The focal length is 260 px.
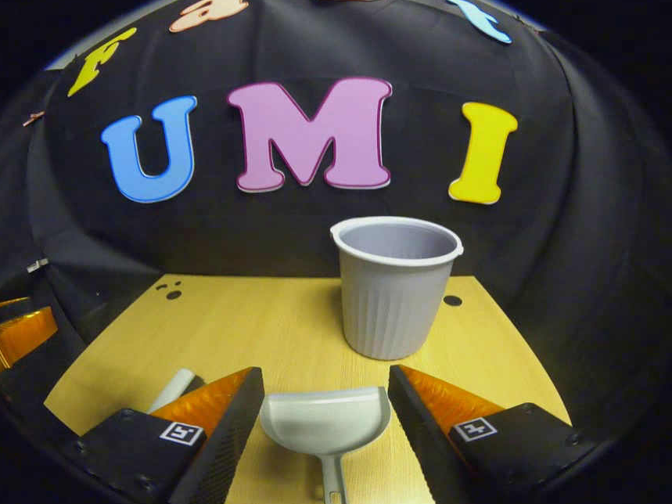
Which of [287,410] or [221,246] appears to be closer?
[287,410]

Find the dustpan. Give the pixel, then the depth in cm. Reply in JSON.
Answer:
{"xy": [321, 423], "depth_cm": 29.9}

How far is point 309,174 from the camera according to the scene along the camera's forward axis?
0.52 meters

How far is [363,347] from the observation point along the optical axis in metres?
0.44

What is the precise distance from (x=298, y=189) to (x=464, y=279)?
1.873 ft

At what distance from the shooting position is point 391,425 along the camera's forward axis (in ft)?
0.95

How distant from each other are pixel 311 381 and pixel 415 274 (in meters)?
0.28

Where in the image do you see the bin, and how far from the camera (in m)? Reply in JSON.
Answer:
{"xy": [396, 286], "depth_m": 0.336}

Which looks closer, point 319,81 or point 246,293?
point 319,81

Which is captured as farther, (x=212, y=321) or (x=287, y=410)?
(x=212, y=321)

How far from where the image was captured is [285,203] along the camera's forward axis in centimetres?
58.5

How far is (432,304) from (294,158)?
0.42 metres

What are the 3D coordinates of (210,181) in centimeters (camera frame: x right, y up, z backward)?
(-30.1, 19.9, -52.9)

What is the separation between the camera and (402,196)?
56.5 cm

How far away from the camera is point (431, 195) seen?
0.56m

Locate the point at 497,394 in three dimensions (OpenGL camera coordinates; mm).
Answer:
(298, -280, -307)

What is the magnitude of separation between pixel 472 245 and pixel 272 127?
2.017ft

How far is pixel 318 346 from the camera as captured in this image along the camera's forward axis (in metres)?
0.49

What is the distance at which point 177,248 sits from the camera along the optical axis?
0.65 m
